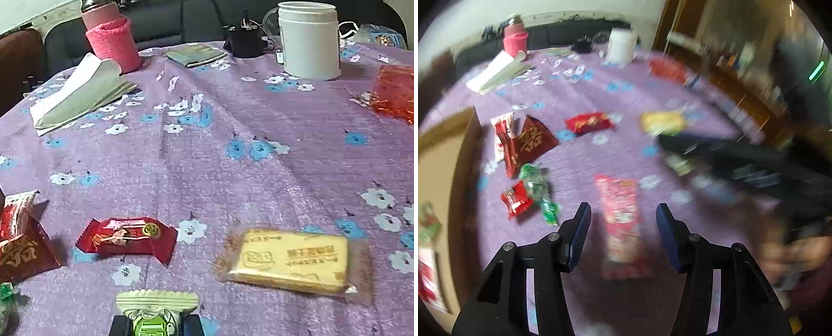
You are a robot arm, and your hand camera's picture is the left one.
Measured in 3D, the distance from the surface at column 221, row 324 to the purple floral worktop located at column 260, row 160 is 0.132 m.
Looking at the surface at column 173, row 1 and the purple floral worktop located at column 260, row 160, the camera sits closer to the purple floral worktop located at column 260, row 160.
As the crow flies, the surface at column 362, row 122 to the surface at column 74, row 293 is 0.314 m.
The distance from the surface at column 114, row 249 to the surface at column 101, row 295 is 0.033 m.
The distance from the camera to the surface at column 101, row 295 comes out to 0.176 m.
